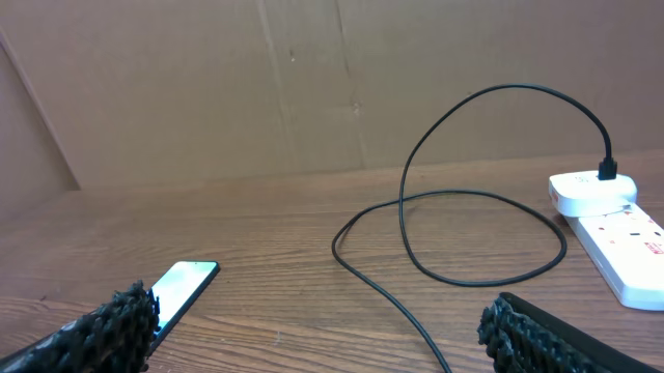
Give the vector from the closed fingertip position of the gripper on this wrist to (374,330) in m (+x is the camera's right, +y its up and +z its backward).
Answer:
(0.042, -0.100, -0.217)

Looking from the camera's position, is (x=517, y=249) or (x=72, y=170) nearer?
(x=517, y=249)

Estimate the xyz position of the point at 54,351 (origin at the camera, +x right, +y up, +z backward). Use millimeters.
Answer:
(-50, -31, -61)

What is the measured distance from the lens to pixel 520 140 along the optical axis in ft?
1.813

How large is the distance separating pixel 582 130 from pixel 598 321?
1.185 feet

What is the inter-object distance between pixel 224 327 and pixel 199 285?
0.085m

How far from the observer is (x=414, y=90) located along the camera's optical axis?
1.868 ft

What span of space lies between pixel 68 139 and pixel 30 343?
0.660m

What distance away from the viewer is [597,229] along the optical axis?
0.332 metres

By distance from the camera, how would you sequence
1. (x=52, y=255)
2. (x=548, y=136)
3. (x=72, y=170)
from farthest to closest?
(x=72, y=170)
(x=52, y=255)
(x=548, y=136)

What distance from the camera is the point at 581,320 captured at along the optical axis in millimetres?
276

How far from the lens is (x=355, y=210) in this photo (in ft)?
1.690

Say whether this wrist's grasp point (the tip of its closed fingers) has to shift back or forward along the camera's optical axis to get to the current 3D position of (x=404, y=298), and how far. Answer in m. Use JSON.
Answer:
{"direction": "forward", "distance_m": 0.243}

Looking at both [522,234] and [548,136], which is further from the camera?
[548,136]

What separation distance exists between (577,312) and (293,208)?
397mm

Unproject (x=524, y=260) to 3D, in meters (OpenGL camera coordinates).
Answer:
(0.203, -0.079, -0.349)

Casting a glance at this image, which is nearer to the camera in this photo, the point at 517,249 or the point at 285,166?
the point at 517,249

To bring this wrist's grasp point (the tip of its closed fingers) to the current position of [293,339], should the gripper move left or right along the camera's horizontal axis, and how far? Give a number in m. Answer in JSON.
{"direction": "left", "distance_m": 0.034}

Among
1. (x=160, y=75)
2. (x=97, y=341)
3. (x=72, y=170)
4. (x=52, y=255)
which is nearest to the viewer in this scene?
(x=97, y=341)

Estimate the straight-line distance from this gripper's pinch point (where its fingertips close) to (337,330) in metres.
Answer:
0.248

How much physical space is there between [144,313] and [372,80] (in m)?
0.554

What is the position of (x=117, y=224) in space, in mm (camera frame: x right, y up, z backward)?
(-421, -78, -666)

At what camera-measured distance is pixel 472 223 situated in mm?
426

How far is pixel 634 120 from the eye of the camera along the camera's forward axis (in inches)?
19.50

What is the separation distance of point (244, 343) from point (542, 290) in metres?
0.287

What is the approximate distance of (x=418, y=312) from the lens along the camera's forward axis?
31.8 centimetres

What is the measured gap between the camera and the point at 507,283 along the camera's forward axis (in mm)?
325
